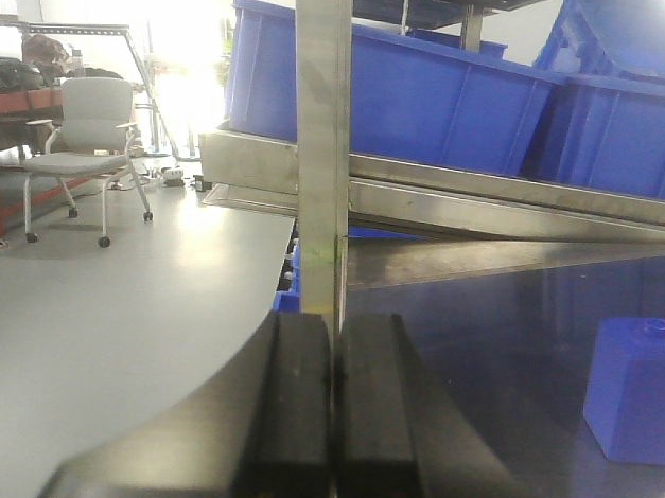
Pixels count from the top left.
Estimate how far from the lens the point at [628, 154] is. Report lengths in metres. 0.71 meters
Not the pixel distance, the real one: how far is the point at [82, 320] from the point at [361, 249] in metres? 1.56 meters
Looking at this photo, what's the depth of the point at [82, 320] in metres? 1.87 meters
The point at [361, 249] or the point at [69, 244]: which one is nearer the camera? The point at [361, 249]
